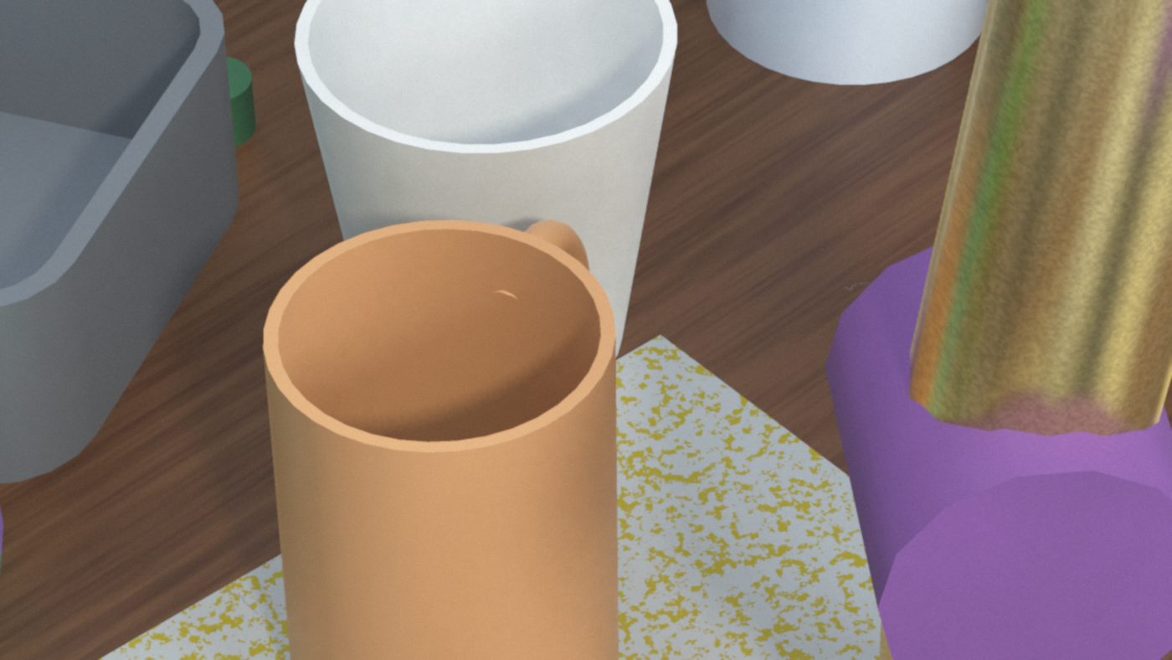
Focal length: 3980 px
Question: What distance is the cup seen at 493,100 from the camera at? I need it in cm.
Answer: 96.2

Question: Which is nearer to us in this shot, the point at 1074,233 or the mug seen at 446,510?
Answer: point at 1074,233

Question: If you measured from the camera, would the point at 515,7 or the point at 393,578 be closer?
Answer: point at 393,578

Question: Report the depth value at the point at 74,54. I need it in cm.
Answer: 100.8

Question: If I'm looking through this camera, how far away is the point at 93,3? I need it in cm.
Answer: 99.5

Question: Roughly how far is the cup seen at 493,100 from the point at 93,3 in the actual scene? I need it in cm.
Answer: 10.9

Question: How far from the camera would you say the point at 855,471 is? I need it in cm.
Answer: 74.5

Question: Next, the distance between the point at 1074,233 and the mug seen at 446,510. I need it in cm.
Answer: 16.9

